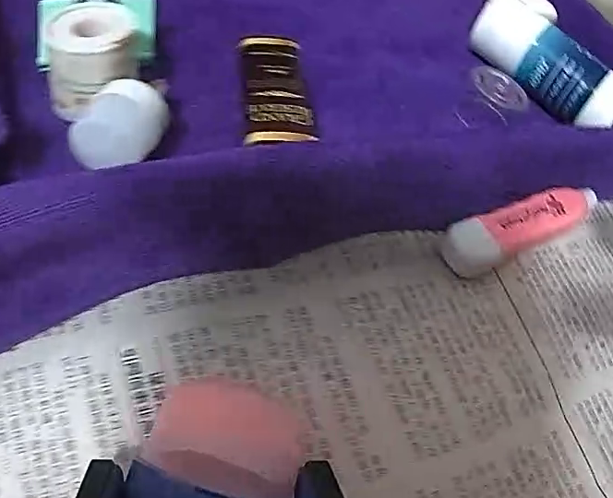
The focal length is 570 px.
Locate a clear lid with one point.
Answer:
(494, 92)

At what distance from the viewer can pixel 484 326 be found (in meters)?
0.169

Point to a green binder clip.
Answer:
[143, 17]

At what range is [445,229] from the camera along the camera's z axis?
0.609 ft

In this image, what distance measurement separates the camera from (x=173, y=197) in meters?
0.128

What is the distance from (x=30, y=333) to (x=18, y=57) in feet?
0.377

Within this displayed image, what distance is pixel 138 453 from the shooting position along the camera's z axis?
0.121m

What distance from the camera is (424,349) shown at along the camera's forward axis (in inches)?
6.22

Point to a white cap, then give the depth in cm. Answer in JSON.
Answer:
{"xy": [119, 135], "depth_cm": 14.9}

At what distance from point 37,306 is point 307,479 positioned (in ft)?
0.253

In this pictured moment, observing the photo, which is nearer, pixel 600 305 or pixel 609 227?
pixel 600 305

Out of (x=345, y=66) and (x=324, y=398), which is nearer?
(x=324, y=398)

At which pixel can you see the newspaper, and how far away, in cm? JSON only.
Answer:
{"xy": [402, 357], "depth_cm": 15.5}

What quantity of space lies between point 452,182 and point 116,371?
11.0 centimetres

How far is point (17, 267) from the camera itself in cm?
11.7

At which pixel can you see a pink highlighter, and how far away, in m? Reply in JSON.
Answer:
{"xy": [516, 227], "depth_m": 0.181}

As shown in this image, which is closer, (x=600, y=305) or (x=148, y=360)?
(x=148, y=360)

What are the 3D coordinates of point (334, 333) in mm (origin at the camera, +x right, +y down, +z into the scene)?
(8, 23, 154)

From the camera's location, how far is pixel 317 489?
0.101m

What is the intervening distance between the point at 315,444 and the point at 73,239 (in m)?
0.076

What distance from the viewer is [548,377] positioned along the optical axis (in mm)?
164

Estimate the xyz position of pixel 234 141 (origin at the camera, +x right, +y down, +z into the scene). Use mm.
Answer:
(-22, -35, 180)
